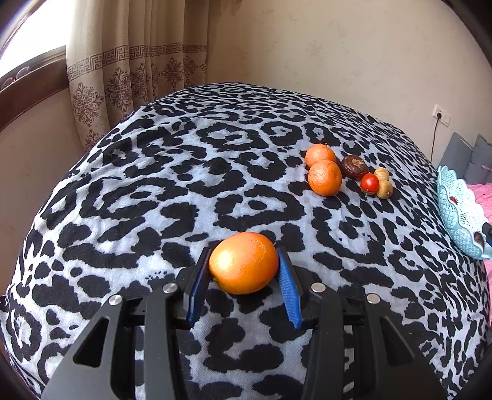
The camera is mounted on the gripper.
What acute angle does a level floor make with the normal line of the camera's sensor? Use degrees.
About 46°.
